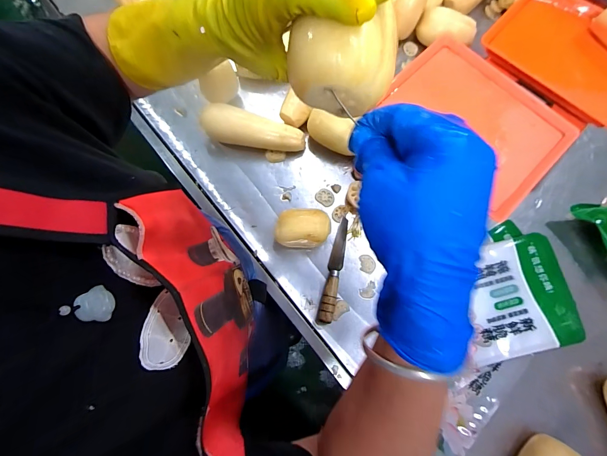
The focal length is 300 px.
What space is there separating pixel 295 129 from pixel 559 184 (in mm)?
548

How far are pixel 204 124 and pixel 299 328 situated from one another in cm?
43.4

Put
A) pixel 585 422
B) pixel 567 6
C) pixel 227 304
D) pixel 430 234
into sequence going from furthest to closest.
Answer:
1. pixel 567 6
2. pixel 585 422
3. pixel 227 304
4. pixel 430 234

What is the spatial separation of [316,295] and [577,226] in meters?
0.531

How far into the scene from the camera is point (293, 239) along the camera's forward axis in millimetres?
542

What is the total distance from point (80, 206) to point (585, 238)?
2.619ft

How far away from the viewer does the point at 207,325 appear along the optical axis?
22.9 cm

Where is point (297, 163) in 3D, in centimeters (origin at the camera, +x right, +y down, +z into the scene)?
(-1.2, -13.5, 63.0)

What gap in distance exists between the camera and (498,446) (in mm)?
483

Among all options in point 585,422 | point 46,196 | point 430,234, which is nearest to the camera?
point 430,234

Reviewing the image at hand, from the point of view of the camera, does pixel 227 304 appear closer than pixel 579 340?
Yes

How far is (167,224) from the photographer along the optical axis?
25.0cm

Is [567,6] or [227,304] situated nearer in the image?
[227,304]

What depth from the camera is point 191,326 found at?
21.3cm

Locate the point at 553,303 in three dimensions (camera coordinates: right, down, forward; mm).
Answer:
(441, 132, 527)

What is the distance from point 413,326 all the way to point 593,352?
1.982 ft

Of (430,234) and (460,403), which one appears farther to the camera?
(460,403)

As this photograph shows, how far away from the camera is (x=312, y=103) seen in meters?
0.240

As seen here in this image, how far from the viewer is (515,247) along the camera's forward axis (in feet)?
1.847

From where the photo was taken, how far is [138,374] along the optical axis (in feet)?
0.640

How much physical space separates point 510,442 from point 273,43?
2.134 feet

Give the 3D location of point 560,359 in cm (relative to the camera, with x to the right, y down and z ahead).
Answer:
(45.3, 23.1, 52.7)

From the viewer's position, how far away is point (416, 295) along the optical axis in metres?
0.148
